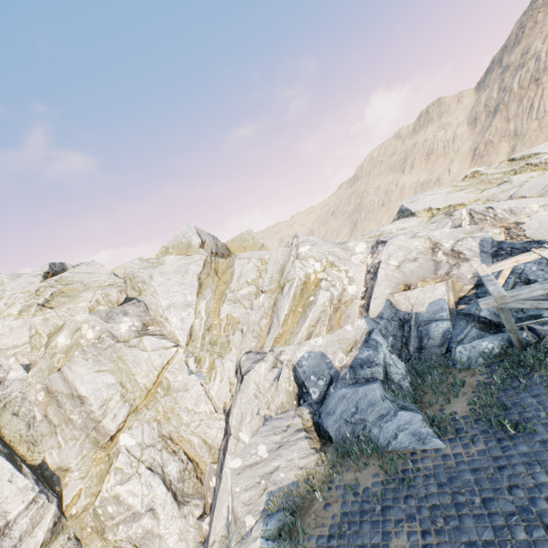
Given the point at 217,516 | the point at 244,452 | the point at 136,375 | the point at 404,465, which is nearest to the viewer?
the point at 404,465

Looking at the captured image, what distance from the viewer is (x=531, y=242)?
1155 cm

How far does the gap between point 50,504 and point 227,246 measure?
812 inches

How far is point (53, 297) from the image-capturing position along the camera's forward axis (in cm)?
2080

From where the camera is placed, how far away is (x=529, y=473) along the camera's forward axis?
5441 millimetres

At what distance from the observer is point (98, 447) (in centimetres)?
1514

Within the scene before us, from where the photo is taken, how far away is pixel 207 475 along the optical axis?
14.2m

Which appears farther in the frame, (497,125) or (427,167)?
(427,167)

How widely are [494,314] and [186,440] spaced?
15.8 meters

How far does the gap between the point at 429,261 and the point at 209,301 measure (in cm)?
1356

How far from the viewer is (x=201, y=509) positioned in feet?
44.4

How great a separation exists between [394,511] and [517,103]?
79190 mm

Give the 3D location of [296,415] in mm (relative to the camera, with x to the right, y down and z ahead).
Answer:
(866, 5410, 10461)

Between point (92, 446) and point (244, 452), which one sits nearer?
point (244, 452)

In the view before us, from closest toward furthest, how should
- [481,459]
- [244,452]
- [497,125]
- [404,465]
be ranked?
[481,459] < [404,465] < [244,452] < [497,125]

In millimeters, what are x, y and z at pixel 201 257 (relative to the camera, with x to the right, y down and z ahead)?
(-5562, -1283, 21062)

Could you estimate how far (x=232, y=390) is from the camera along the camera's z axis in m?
15.5

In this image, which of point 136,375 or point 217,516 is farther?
point 136,375

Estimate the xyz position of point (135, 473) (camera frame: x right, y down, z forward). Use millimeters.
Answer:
(-7101, 10267, 14070)

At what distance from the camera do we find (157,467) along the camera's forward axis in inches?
561

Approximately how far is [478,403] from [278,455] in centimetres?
605

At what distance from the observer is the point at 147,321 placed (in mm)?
18406

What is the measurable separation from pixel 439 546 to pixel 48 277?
101 feet
